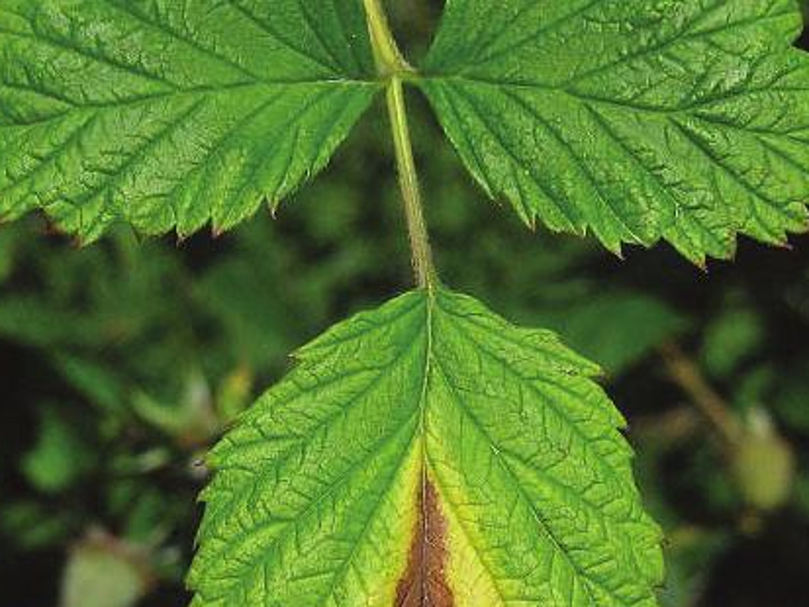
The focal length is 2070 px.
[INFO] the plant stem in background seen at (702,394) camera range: 46.7 centimetres
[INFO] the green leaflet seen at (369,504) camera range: 30.2 centimetres
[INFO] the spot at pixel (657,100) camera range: 30.7 centimetres
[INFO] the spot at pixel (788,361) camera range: 47.2 centimetres
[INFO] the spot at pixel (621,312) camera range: 44.3 centimetres
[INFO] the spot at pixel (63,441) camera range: 44.4 centimetres
